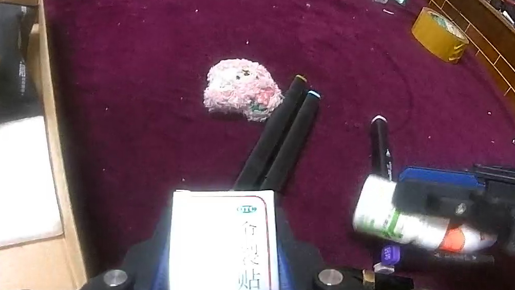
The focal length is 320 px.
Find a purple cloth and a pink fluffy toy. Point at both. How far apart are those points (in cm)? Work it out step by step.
Purple cloth: at (173, 19), depth ≈ 32.5 cm
Pink fluffy toy: at (242, 91), depth ≈ 23.5 cm
Offset across the image ≈ 11.5 cm
Depth offset = 32.5 - 23.5 = 9.0 cm
Total distance = √(offset across the image² + depth offset²) = √(11.5² + 9.0²) = 14.6 cm
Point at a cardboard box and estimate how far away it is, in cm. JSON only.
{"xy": [47, 96], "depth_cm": 17.9}
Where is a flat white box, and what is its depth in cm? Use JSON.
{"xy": [224, 261], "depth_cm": 9.3}
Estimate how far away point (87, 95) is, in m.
0.231
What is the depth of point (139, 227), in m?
0.174
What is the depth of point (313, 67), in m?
0.321
